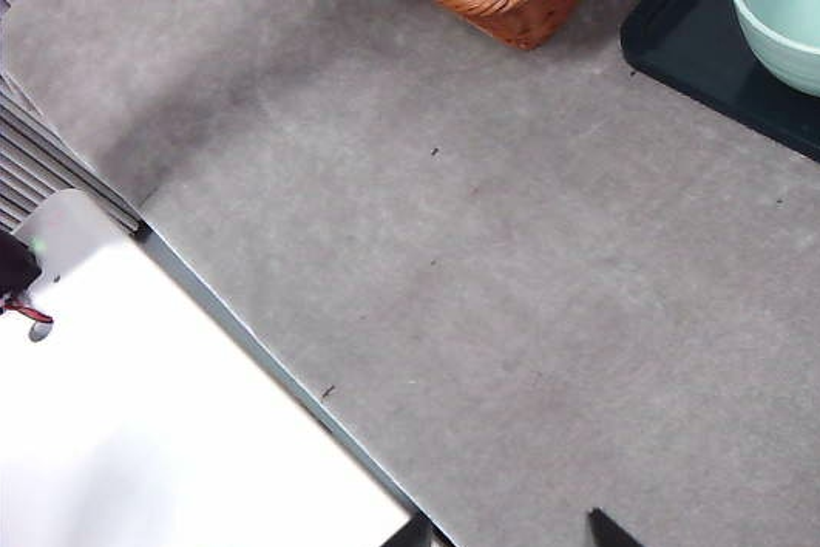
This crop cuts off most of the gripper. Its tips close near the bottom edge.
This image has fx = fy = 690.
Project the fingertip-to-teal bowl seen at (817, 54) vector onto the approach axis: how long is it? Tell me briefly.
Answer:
21.3 cm forward.
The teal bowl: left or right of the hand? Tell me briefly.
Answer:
For the teal bowl, it's right.
